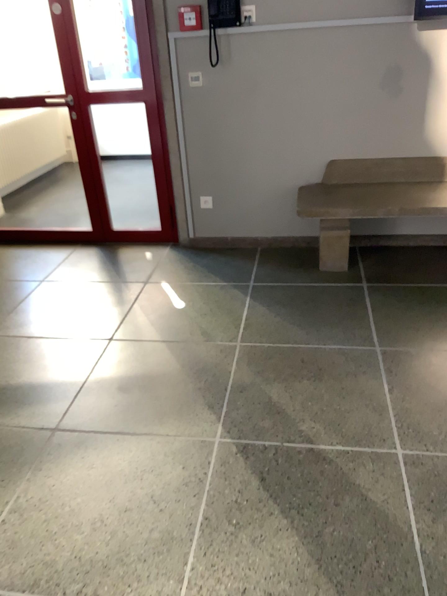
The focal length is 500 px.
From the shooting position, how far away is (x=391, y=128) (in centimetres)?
318

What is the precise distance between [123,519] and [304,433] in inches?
29.8

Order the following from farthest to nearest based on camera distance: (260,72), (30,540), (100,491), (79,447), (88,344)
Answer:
(260,72) → (88,344) → (79,447) → (100,491) → (30,540)

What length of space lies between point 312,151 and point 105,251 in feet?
5.53

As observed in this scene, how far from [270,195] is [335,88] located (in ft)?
2.62

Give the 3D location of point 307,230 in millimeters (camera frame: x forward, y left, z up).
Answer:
(3607, -596, 473)

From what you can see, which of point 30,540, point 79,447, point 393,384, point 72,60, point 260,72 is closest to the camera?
point 30,540

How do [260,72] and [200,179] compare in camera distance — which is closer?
[260,72]

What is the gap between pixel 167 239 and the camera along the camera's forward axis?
381 cm

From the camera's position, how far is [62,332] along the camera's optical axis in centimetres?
277

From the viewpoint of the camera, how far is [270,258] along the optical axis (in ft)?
11.4

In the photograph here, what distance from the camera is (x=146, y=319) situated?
285 centimetres

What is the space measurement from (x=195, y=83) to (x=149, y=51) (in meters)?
0.36

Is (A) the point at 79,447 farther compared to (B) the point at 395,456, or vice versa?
(A) the point at 79,447

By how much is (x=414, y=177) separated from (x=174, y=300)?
1746 mm

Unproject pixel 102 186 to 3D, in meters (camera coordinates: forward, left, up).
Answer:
(3.88, 0.94, 0.85)

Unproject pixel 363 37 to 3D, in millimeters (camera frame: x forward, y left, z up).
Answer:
(2971, -822, 1535)

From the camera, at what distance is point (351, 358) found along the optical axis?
2414 millimetres

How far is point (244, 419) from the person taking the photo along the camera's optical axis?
209 centimetres

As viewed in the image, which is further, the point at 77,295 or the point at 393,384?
the point at 77,295

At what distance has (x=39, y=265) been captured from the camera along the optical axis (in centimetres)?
362

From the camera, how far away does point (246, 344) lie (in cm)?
256

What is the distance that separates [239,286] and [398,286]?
0.95 metres
